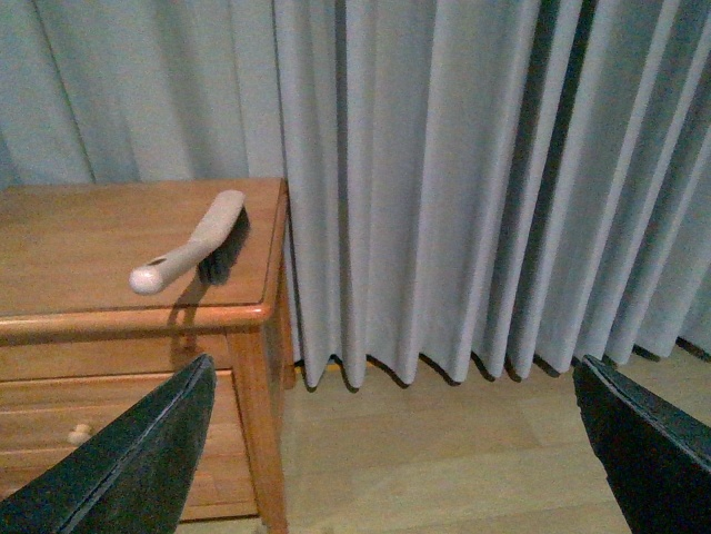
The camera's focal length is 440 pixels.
The axial distance from the jaws to the brush located at (216, 241) is 347 mm.
Compared with the jaws, the brush located at (216, 241) is off to the left.
